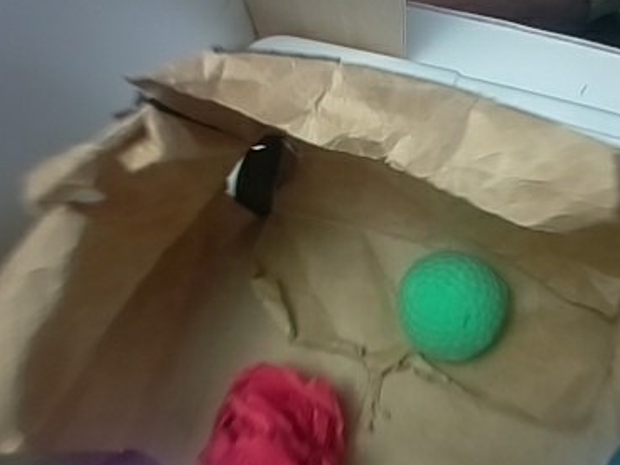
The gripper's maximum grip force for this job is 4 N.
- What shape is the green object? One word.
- Sphere
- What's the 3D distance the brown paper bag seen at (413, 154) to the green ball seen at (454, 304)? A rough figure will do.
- 3 in
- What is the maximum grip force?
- 4 N
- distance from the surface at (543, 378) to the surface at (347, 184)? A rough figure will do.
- 4 in
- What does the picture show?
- A green ball, a crumpled red item and a black and white object lie on crumpled brown paper.
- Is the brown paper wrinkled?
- Yes, it is wrinkled.
